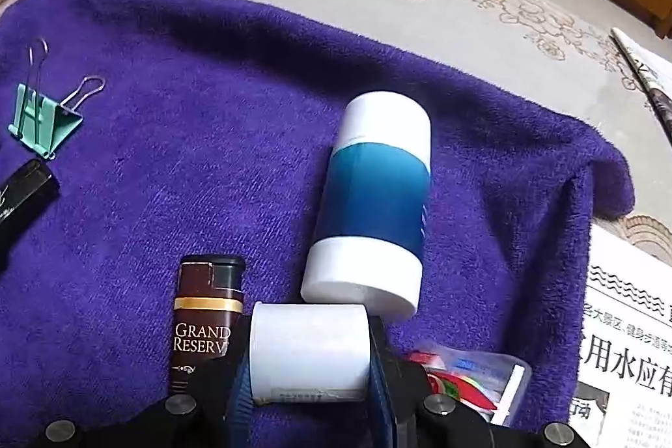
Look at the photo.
At which pixel can you see a green binder clip, and how far away, in cm?
=> <43, 118>, 15.2 centimetres
Can you see a small white-capped bottle? Write 1 for yes and 0 for no.
=> 1
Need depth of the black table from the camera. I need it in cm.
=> I can't see the black table here.
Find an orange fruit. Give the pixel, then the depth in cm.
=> This image doesn't seem to have an orange fruit in it.
Locate a purple towel and estimate the distance from the camera (cm).
=> <203, 95>, 18.0 centimetres
